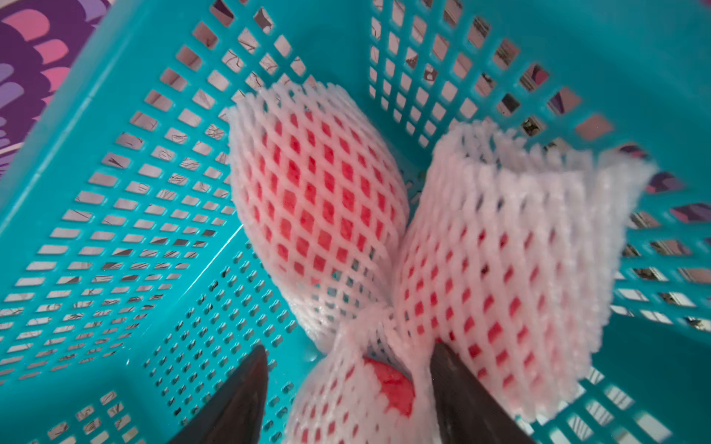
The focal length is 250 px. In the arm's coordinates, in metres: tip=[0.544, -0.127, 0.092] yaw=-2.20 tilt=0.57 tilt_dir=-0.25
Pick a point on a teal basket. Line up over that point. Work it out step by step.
Teal basket: at (142, 298)
Where the gripper would land: (353, 355)
Offset right in the picture ≈ -0.159 m
Offset up in the picture ≈ 0.001 m
Picture right, in the arm's axes = (cos(yaw), sin(yaw)) = (cos(-2.20), sin(-2.20)) = (-0.589, -0.808)
Picture up, in the arm's axes = (-sin(yaw), cos(yaw)) = (0.808, -0.589)
Move = offset right · picture right + offset up · picture up = -0.159 · (-0.589, -0.808) + 0.001 · (0.808, -0.589) = (0.094, 0.128) m
Target = tip + move = (0.544, -0.127) + (0.094, 0.128) = (0.638, 0.001) m
Distance to move = √(0.094² + 0.128²) = 0.159 m
Lined up already (within 0.02 m)? 0.159 ≥ 0.02, so no
